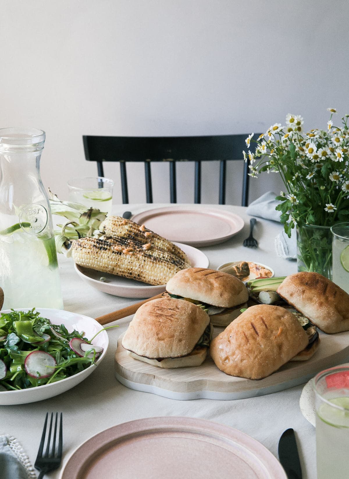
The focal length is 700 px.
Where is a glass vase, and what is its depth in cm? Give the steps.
Position in the image: (314, 249)
Edges: (309, 224), (320, 274)
Size in the image = sqrt((320 - 309)^2 + (274 - 224)^2) = 51 px
Actual size ≈ 8.6 cm
Distance from the camera = focal length * actual size / size in the image = 700 * 8.6 / 51 = 118.0 cm
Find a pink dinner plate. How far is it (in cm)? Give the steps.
Position in the image: (191, 224)
Edges: (131, 218), (242, 228)
Size in the image = sqrt((242 - 131)^2 + (228 - 218)^2) = 111 px
Actual size ≈ 24.6 cm
Distance from the camera = focal length * actual size / size in the image = 700 * 24.6 / 111 = 155.1 cm
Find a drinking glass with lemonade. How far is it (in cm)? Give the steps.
Position in the image: (92, 192)
Edges: (67, 185), (112, 198)
Size in the image = sqrt((112 - 67)^2 + (198 - 185)^2) = 47 px
Actual size ≈ 9.8 cm
Distance from the camera = focal length * actual size / size in the image = 700 * 9.8 / 47 = 146.0 cm
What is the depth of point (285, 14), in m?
2.00
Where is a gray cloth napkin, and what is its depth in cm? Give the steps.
Position in the image: (274, 215)
Edges: (259, 197), (294, 259)
Size in the image = sqrt((294 - 259)^2 + (259 - 197)^2) = 71 px
Actual size ≈ 15.7 cm
Distance from the camera = focal length * actual size / size in the image = 700 * 15.7 / 71 = 154.8 cm
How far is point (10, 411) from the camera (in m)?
0.94
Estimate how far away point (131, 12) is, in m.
2.02
